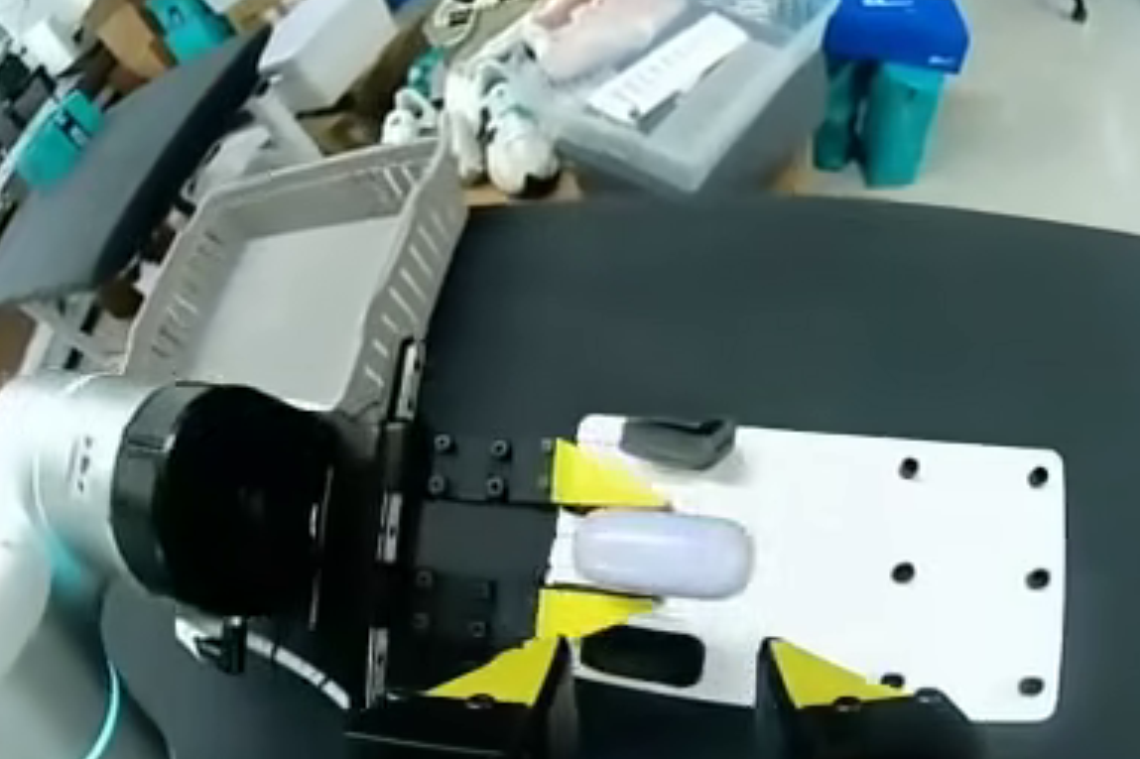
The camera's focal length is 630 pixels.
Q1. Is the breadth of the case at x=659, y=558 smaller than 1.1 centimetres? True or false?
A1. false

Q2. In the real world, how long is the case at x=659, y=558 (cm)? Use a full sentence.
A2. The true length of the case at x=659, y=558, not its pixel size, is 4.8 centimetres.

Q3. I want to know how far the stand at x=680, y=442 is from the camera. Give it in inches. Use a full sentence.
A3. The camera is separated from the stand at x=680, y=442 by 13.6 inches.

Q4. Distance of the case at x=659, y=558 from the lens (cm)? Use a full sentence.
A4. The camera sees the case at x=659, y=558 at a depth of 15.8 centimetres.

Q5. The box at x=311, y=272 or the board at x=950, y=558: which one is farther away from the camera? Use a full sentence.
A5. Of the pair the box at x=311, y=272 and the board at x=950, y=558, the one farther out is the box.

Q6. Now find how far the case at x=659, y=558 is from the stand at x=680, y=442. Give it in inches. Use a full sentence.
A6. The vector from the stand at x=680, y=442 to the case at x=659, y=558 has a length of 7.5 inches.

